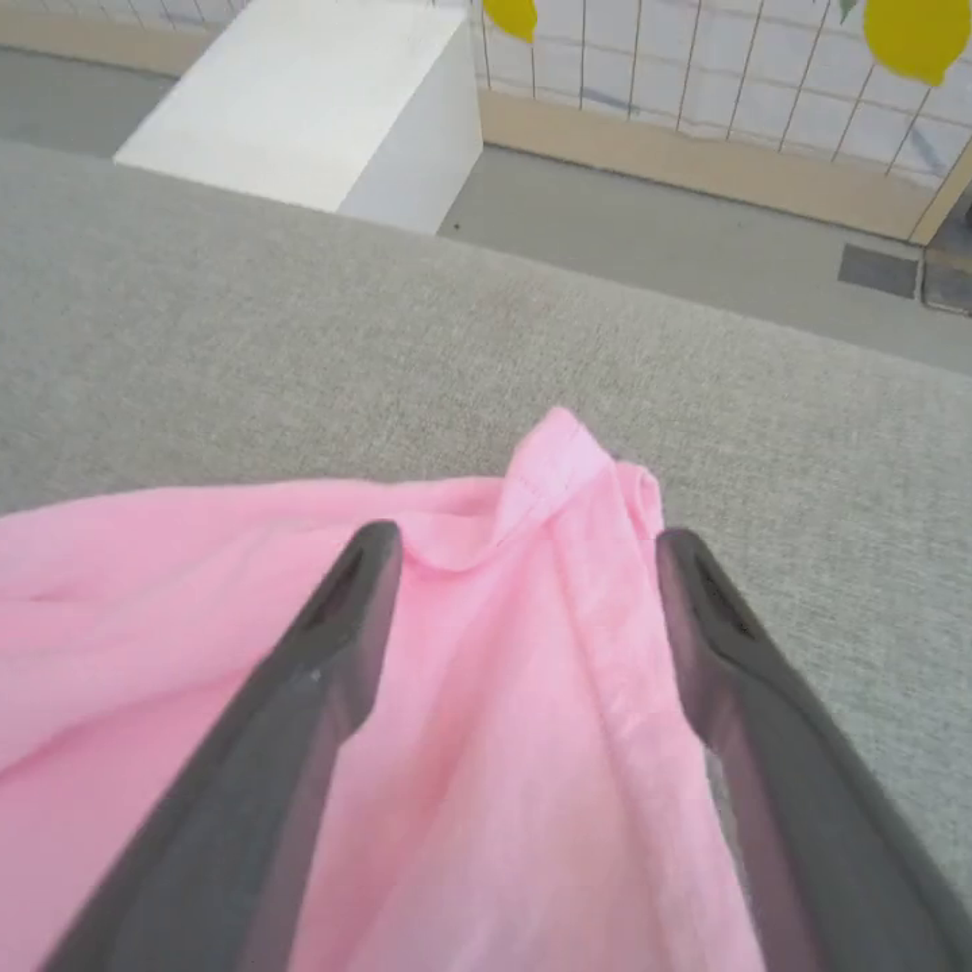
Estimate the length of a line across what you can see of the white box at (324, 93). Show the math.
Real span: about 27.8 cm
Edge pixels: (194, 65), (480, 128)
Span in the image = sqrt((480 - 194)^2 + (128 - 65)^2) = 293 px
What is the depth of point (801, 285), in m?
0.652
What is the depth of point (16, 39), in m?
0.864
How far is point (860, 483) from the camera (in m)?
0.170
